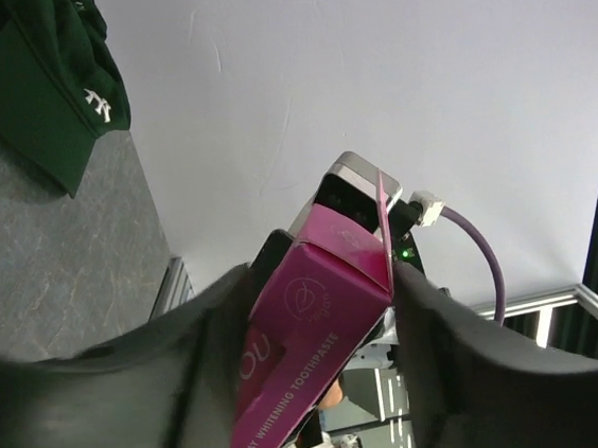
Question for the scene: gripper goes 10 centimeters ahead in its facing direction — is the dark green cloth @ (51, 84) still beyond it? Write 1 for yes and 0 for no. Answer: 1
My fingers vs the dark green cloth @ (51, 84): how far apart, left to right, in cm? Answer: Probably 25 centimeters left.
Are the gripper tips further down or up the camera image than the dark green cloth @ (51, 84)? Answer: In the camera image, the gripper tips appear further down.
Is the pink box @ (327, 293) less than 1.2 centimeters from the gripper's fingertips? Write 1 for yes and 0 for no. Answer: 0
